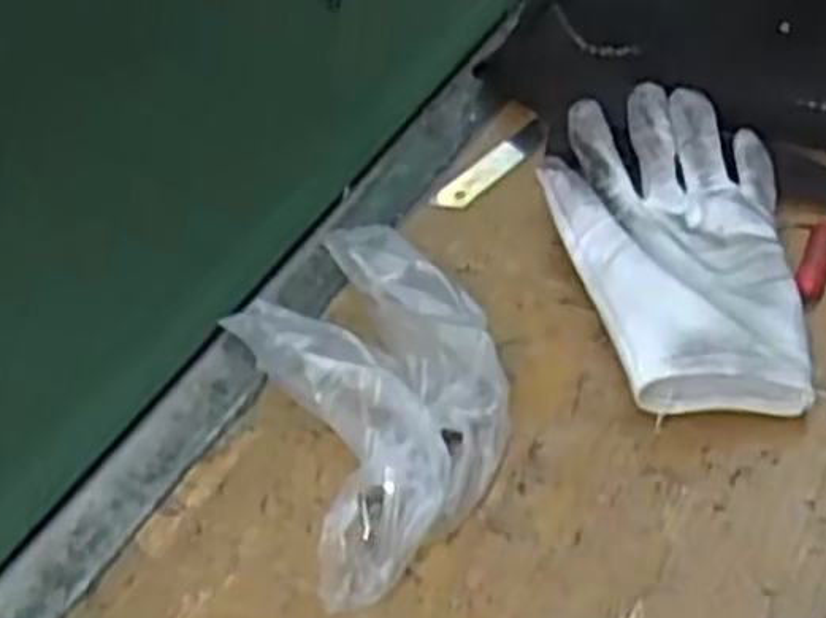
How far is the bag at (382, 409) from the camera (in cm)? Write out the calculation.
Edges: (332, 230), (442, 537)
Physical size ≈ 13.8 cm
Size in the image = sqrt((442 - 332)^2 + (537 - 230)^2) = 326 px
Focal length ≈ 1110 px
Depth = focal length * physical size / size in the image = 1110 * 13.8 / 326 = 47.0 cm
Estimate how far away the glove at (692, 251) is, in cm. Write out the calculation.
Edges: (643, 83), (730, 410)
Physical size ≈ 15.6 cm
Size in the image = sqrt((730 - 643)^2 + (410 - 83)^2) = 338 px
Depth = focal length * physical size / size in the image = 1110 * 15.6 / 338 = 51.2 cm
